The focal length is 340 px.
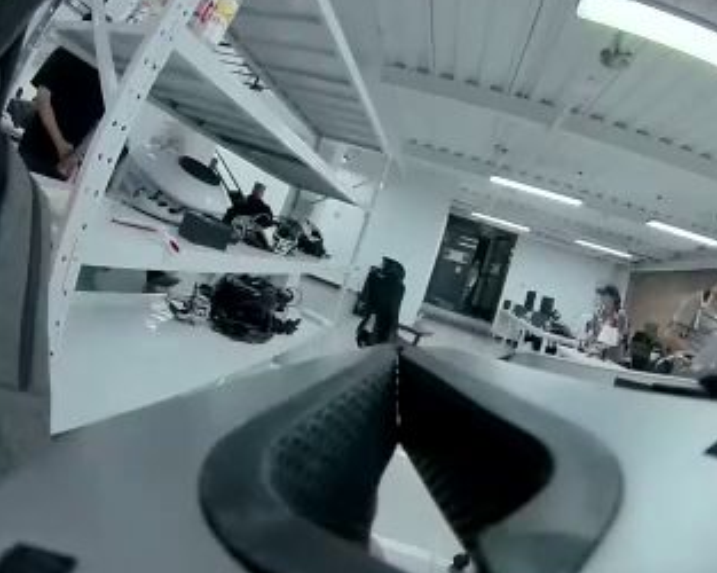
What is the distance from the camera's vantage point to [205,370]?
112.7 centimetres

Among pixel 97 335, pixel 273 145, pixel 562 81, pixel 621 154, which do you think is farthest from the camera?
pixel 621 154

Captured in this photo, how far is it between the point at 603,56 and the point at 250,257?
2.02 m

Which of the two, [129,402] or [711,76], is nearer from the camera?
[129,402]

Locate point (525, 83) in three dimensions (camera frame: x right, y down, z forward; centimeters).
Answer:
(145.0, -169.3, 239.6)

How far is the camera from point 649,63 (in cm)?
151.6

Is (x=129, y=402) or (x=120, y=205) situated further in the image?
(x=120, y=205)

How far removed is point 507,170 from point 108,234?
4.61 m

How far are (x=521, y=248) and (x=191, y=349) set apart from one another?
15.372 ft

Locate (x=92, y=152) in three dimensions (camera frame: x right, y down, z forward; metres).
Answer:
(-0.439, -0.187, 0.467)

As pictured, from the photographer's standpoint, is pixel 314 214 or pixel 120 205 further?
pixel 314 214

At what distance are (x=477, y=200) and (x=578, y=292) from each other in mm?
2089

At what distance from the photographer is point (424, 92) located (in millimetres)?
2840

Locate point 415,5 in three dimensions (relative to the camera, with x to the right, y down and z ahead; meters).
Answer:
(0.378, -1.969, 1.885)

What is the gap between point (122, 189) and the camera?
3.539 ft

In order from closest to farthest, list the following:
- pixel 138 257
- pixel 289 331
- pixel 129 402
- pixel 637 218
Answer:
pixel 138 257 → pixel 129 402 → pixel 289 331 → pixel 637 218

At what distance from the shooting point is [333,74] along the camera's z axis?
131.6 centimetres

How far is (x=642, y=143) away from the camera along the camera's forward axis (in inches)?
96.88

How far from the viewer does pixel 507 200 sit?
14.879ft

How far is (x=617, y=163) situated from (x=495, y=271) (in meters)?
2.18

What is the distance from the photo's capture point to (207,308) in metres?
1.41

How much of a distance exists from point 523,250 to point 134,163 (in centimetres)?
489.2

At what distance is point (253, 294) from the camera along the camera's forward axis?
1.68 meters
